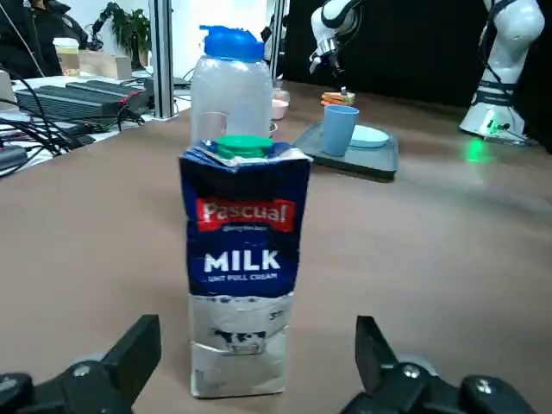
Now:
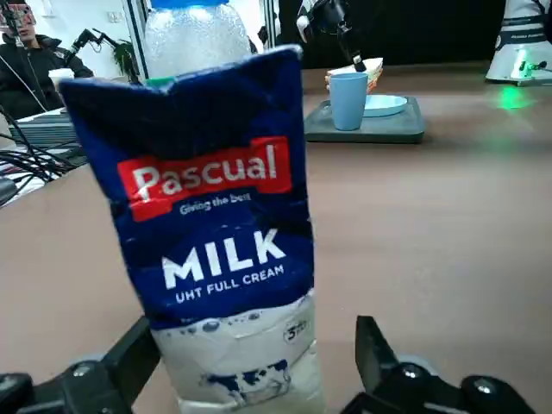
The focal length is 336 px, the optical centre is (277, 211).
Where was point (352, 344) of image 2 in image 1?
[313, 332]
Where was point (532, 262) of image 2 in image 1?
[455, 292]
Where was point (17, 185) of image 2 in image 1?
[28, 154]
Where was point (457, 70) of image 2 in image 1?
[438, 113]
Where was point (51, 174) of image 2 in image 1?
[60, 149]
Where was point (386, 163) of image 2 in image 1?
[361, 192]
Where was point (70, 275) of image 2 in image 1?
[86, 246]
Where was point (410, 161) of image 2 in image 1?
[381, 194]
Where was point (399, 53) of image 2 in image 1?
[391, 86]
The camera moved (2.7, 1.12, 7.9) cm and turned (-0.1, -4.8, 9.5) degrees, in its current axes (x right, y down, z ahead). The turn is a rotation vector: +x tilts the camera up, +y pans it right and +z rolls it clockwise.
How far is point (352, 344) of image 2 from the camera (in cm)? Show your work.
Same point in image 1: (313, 332)
Lens distortion: small
Without the rotation = (313, 332) rotated by (0.1, 4.8, -9.5) degrees = (361, 323)
Parallax in y = 323 - 344 = -21 px
Pixels from centre = 323 - 211 = 112 px
Depth = (focal length × move down - pixels from centre × move ahead) / parallax = (336 × 1.12 - 112 × 7.9) / (-21) = (376.32 - 884.8) / (-21) = -508.48 / (-21) = 24.2 cm
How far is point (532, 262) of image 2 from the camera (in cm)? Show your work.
Same point in image 1: (455, 292)
Lens distortion: small
Without the rotation = (455, 292) rotated by (0.1, 4.8, -9.5) degrees = (504, 261)
Parallax in x = 504 - 532 = -28 px
Pixels from centre = 504 - 277 = 227 px
Depth = (focal length × move right - pixels from centre × move ahead) / parallax = (336 × 2.7 - 227 × 7.9) / (-28) = (907.2 - 1793.3) / (-28) = -886.1 / (-28) = 31.6 cm
